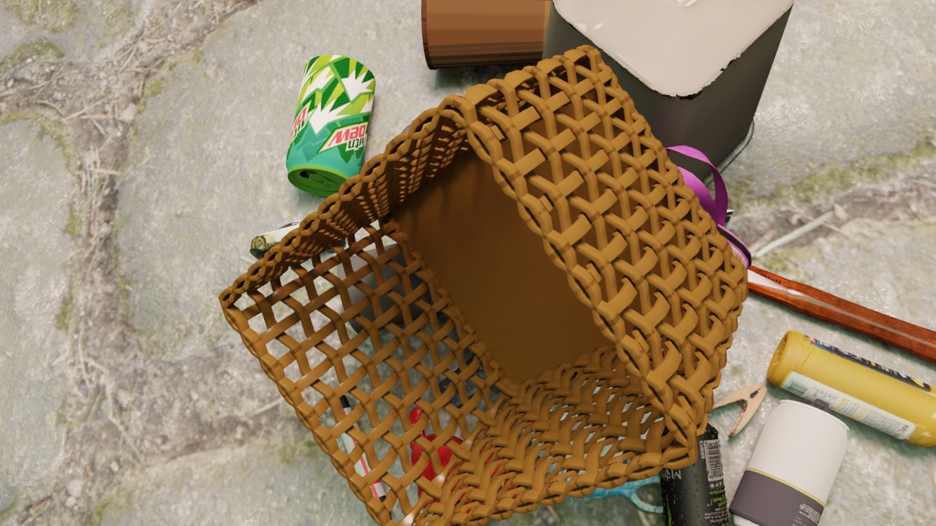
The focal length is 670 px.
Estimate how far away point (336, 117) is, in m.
0.722
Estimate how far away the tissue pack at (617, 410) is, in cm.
59.1
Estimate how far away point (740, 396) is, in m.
0.605
